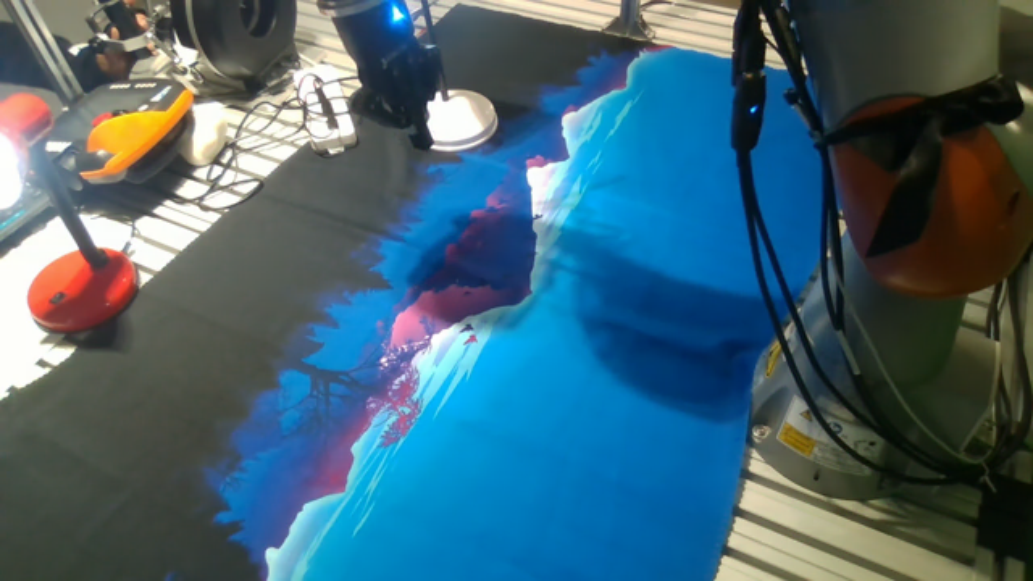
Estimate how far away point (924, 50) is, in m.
0.457
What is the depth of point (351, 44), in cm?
73.1
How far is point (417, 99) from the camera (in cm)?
80.2
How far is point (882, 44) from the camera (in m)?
0.467
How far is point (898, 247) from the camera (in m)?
0.501
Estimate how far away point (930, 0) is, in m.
0.447
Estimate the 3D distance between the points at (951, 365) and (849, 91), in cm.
29.8
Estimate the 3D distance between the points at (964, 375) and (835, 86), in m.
0.323
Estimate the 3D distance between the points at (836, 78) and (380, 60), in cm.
44.2
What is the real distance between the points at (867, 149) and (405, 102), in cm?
46.5
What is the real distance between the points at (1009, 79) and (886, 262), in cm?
13.2
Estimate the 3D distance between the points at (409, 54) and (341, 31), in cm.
7.4
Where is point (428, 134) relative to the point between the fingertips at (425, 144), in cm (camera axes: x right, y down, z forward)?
0.5, -0.9, -1.0
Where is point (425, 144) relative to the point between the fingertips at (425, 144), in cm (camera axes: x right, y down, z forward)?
0.2, 0.3, -1.5
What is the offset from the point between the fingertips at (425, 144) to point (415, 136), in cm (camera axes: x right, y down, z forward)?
-0.8, -0.4, -2.4
